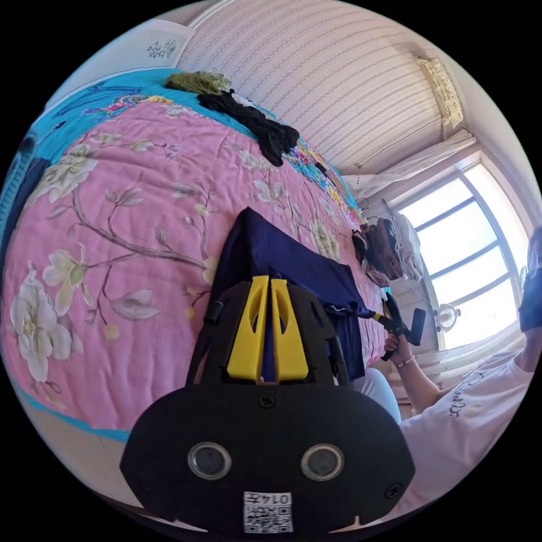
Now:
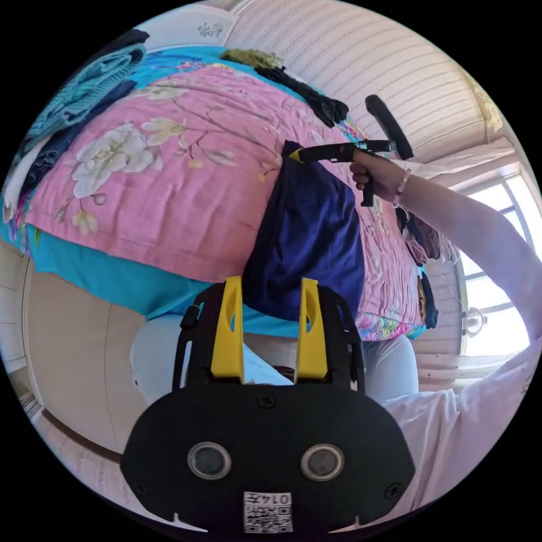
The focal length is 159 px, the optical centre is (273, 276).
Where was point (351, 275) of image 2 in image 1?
hidden
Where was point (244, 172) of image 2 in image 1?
[167, 318]
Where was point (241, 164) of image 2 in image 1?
[161, 307]
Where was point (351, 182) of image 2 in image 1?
[303, 238]
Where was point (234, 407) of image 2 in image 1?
on the gripper
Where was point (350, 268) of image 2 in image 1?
hidden
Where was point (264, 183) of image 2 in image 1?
[193, 322]
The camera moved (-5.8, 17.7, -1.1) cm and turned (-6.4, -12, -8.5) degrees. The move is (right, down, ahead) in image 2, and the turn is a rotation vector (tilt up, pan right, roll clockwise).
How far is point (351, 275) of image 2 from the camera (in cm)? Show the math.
In image 1: hidden, so can't triangulate
Estimated depth ≈ 30.8 cm
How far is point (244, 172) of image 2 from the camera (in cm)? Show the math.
In image 1: (167, 318)
Lens distortion: too large to triangulate
Estimated depth ≈ 21.5 cm
